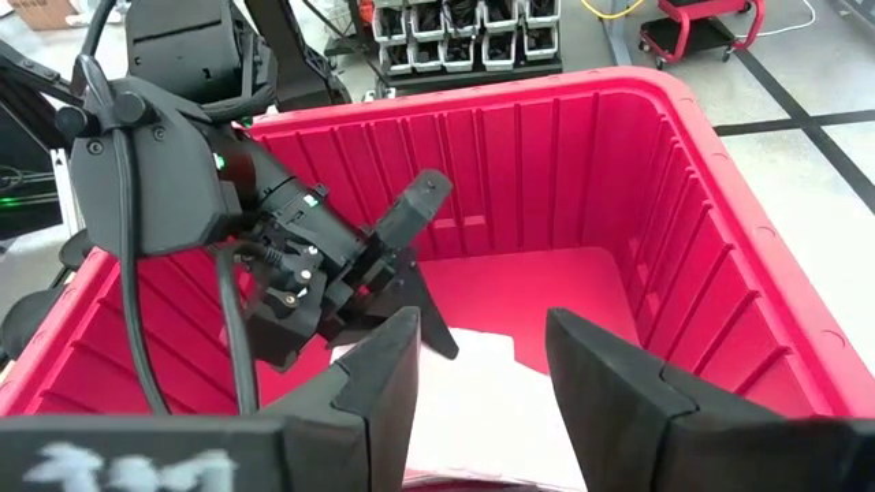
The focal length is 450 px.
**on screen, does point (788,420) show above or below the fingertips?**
below

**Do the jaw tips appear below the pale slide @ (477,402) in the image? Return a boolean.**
false

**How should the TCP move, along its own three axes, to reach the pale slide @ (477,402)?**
right: 1.8 cm, down: 16.5 cm, forward: 17.1 cm

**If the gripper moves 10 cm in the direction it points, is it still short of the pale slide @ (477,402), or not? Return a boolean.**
true

